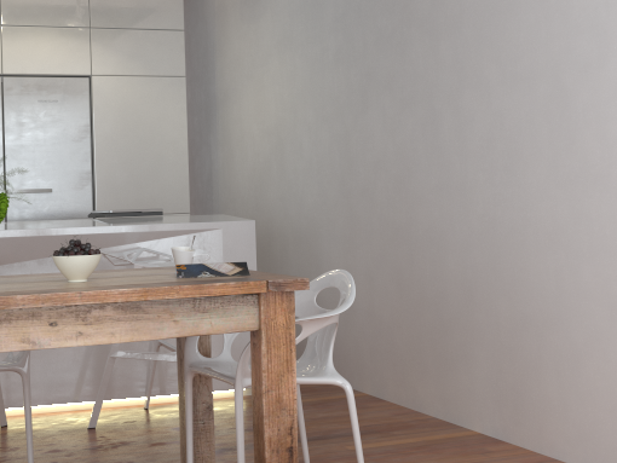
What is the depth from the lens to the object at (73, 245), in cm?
318.4
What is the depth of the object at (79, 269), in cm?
318.2
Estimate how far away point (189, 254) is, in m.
3.57
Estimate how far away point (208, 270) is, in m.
3.31
